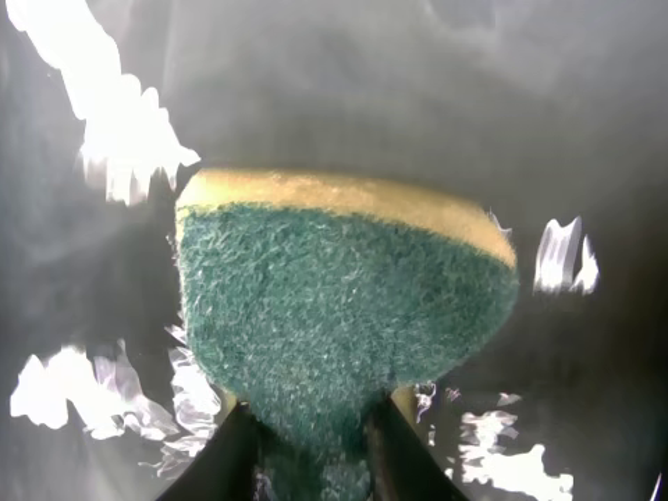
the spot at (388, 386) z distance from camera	0.081 m
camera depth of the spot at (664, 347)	0.102 m
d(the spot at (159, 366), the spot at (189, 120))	0.055 m
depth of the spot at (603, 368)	0.103 m
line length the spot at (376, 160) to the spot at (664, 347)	0.077 m
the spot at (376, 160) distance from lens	0.093 m
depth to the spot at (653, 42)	0.090 m
